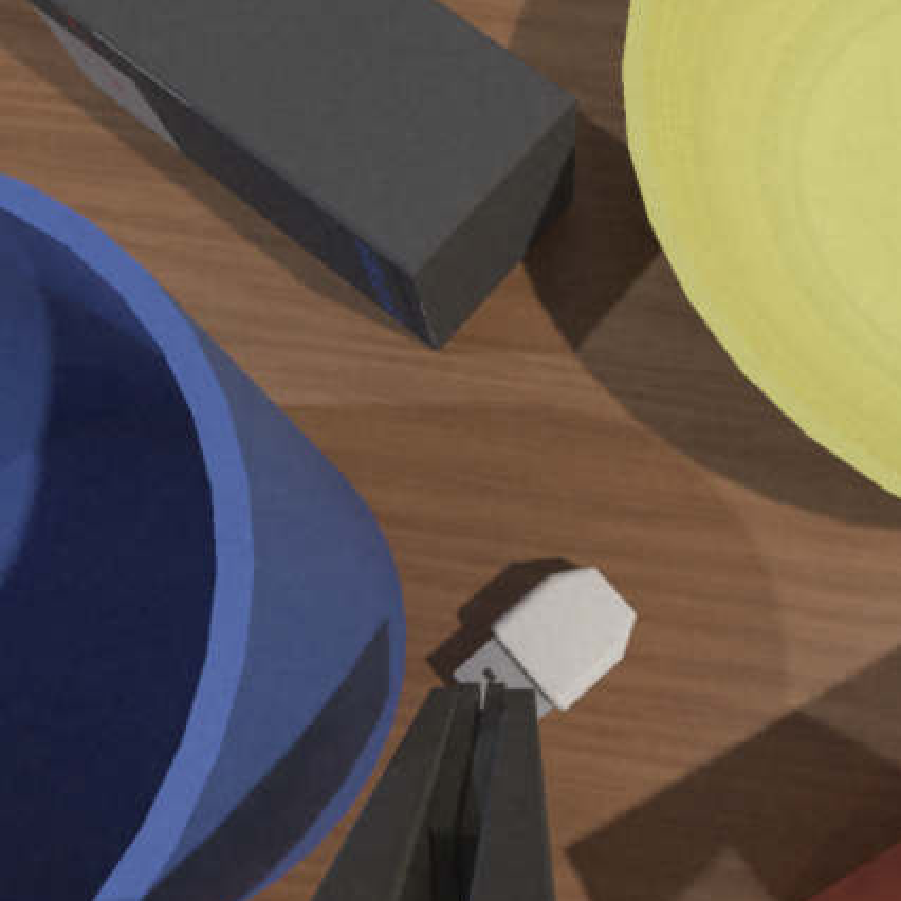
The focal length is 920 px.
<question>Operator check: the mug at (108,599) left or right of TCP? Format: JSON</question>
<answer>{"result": "left"}</answer>
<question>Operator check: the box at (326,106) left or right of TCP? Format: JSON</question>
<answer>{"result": "left"}</answer>
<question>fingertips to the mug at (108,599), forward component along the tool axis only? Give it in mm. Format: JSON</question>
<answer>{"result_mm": 42}</answer>
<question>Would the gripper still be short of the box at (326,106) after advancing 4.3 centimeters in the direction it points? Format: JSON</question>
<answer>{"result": true}</answer>
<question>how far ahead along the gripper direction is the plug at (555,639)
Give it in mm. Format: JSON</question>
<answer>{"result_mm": 34}</answer>
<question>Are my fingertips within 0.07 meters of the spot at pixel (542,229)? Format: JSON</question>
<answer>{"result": false}</answer>
